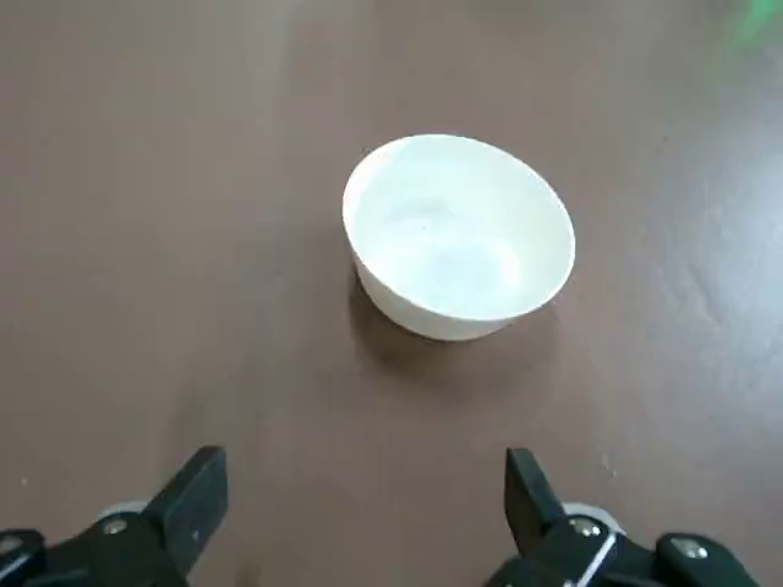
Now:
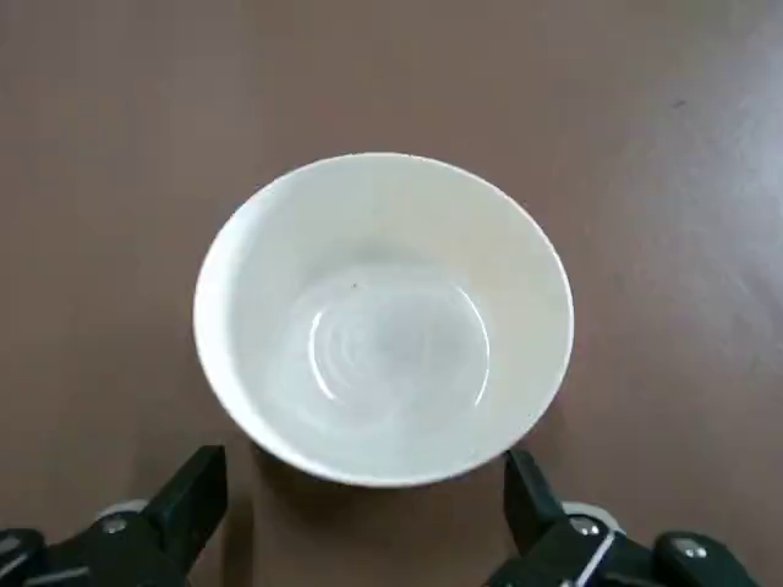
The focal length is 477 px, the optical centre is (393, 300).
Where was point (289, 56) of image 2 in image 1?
[385, 67]
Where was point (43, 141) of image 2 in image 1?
[206, 95]
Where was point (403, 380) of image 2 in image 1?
[453, 292]
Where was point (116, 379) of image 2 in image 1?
[260, 260]
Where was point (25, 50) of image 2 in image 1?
[192, 29]
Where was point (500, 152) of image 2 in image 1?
[533, 160]
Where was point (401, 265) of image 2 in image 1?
[458, 221]
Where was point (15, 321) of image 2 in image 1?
[190, 211]
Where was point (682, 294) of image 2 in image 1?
[647, 275]
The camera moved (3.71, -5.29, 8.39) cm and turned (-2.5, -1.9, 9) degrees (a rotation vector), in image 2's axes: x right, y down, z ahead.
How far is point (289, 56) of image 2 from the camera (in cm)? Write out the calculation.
In image 1: (385, 67)
Lens distortion: small
With the camera's turn undone = (385, 67) rotated by (2.5, 1.9, -9) degrees = (362, 44)
Shift in x = 362 - 289 = 73 px
Pixels from centre = 362 - 393 = -31 px
Depth = (focal length * move right - pixels from centre * move ahead) / shift = (477 * 3.71 - (-31) * 8.39) / 73 = (1769.67 - (-260.09)) / 73 = 2029.76 / 73 = 27.8 cm
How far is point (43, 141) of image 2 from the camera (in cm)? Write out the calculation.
In image 1: (206, 95)
Lens distortion: small
With the camera's turn undone = (206, 95) rotated by (2.5, 1.9, -9) degrees = (189, 104)
Shift in x = 189 - 43 = 146 px
Pixels from centre = 189 - 393 = -204 px
Depth = (focal length * move right - pixels from centre * move ahead) / shift = (477 * 3.71 - (-204) * 8.39) / 146 = (1769.67 - (-1711.56)) / 146 = 3481.23 / 146 = 23.8 cm
